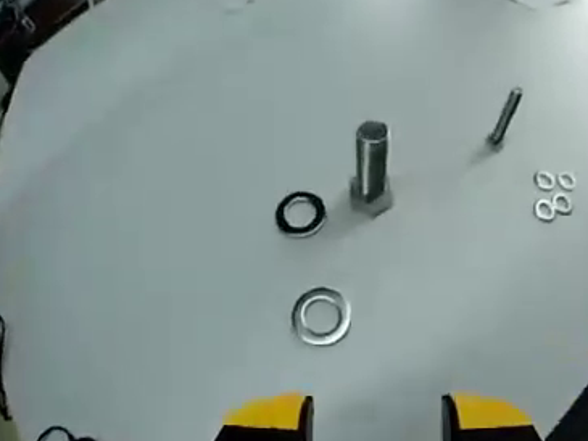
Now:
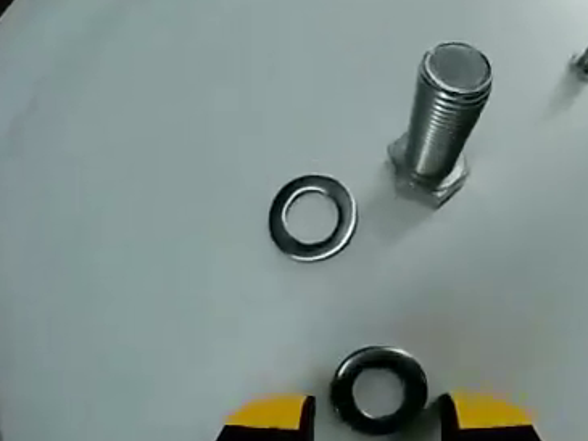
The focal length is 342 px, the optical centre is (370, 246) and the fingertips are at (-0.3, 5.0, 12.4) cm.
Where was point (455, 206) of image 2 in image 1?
[385, 218]
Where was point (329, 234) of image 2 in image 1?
[308, 223]
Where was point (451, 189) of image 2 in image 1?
[383, 206]
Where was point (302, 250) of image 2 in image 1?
[290, 230]
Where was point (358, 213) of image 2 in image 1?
[326, 214]
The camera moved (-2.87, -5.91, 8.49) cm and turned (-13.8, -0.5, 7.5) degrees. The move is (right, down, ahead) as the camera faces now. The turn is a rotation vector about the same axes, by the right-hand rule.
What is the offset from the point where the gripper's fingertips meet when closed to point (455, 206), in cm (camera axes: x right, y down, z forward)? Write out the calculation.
Same point in image 1: (385, 218)
Lens distortion: small
Without the rotation = (385, 218) rotated by (13.8, 0.5, -7.5) degrees = (379, 130)
Shift in x = 379 - 455 = -76 px
Pixels from centre = 379 - 370 = 9 px
Depth = (focal length * move right - pixels from centre * move ahead) / shift = (342 * (-2.87) - 9 * 8.49) / (-76) = (-981.54 - 76.41) / (-76) = -1057.95 / (-76) = 13.9 cm
Right of the camera = (x - centre x) * depth / focal length = (455 - 370) * 13.9 / 342 = 3.5 cm
Down from the camera = (y - centre y) * depth / focal length = (206 - 246) * 13.9 / 342 = -1.6 cm
Offset = (right, down, depth) - fingertips = (3.5, -1.6, 13.9) - (-0.3, 5.0, 12.4) = (3.8, -6.6, 1.5) cm
Between the fingers? no
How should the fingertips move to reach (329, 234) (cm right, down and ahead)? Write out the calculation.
Same point in image 1: (308, 223)
Lens distortion: small
Without the rotation = (308, 223) rotated by (13.8, 0.5, -7.5) degrees = (300, 146)
Shift in y = 146 - 234 = -88 px
Pixels from centre = 146 - 246 = -100 px
Depth = (focal length * move down - pixels from centre * move ahead) / shift = (342 * (-5.91) - (-100) * 8.49) / (-88) = (-2021.22 - (-849)) / (-88) = -1172.22 / (-88) = 13.3 cm
Right of the camera = (x - centre x) * depth / focal length = (329 - 370) * 13.3 / 342 = -1.6 cm
Down from the camera = (y - centre y) * depth / focal length = (234 - 246) * 13.3 / 342 = -0.5 cm
Offset = (right, down, depth) - fingertips = (-1.6, -0.5, 13.3) - (-0.3, 5.0, 12.4) = (-1.3, -5.5, 0.9) cm
Between the fingers? no
